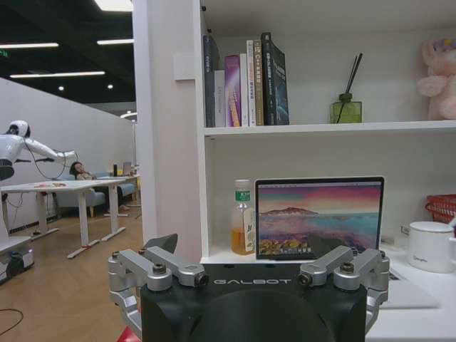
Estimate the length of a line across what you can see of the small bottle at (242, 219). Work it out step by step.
Actual span: about 20.2 cm
Edge pixels: (242, 179), (242, 254)
Span in the image = 254 - 179 = 75 px
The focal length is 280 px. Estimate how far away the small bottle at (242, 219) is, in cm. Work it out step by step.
Depth = focal length * actual span / span in the image = 280 * 20.2 / 75 = 75.4 cm
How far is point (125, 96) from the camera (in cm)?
521.7
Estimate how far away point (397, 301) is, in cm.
48.5
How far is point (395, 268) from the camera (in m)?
0.643
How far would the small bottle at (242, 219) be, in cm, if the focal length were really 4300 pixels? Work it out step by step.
Depth = focal length * actual span / span in the image = 4300 * 20.2 / 75 = 1158.1 cm
